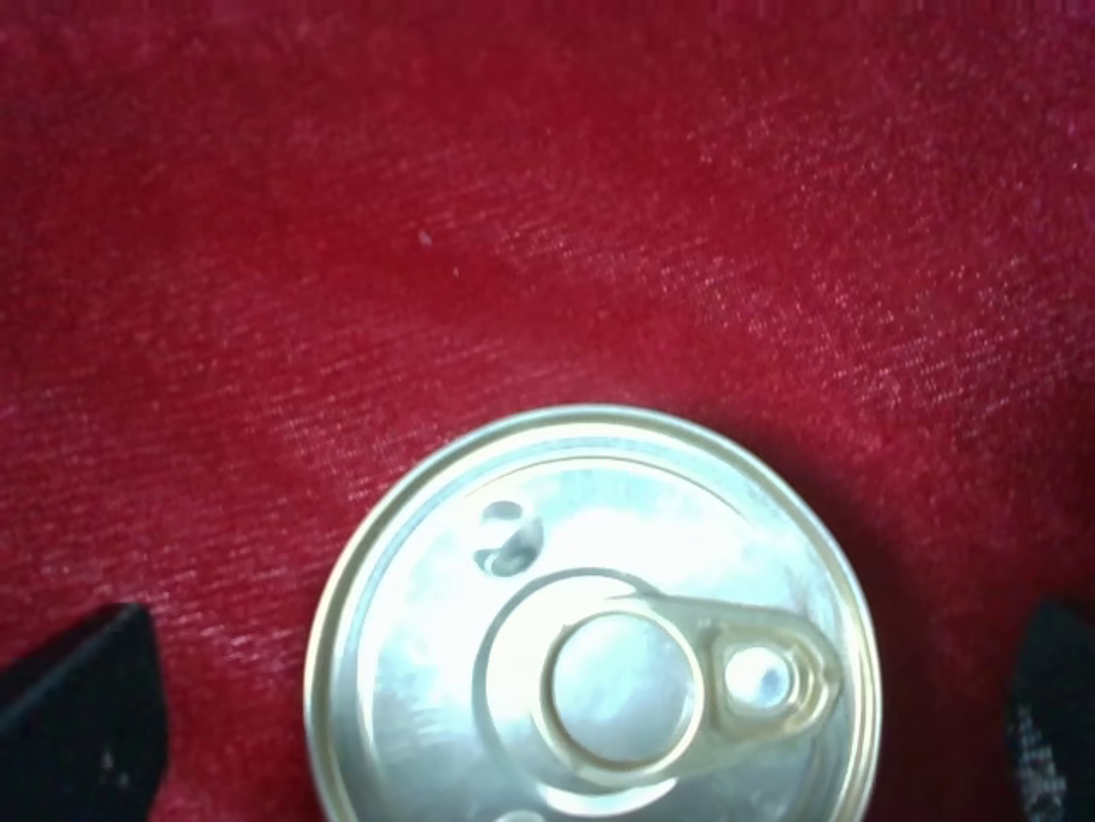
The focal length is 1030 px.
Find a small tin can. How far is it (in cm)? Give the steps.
Location: (591, 617)
Edges: (317, 613), (868, 613)
Apparent span = 868 - 317 = 551 px
True span ≈ 6.5 cm
Depth = focal length × true span / apparent span = 1030 × 6.5 / 551 = 12.2 cm
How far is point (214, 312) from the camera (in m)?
0.16
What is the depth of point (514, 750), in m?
0.12
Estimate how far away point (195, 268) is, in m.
0.16
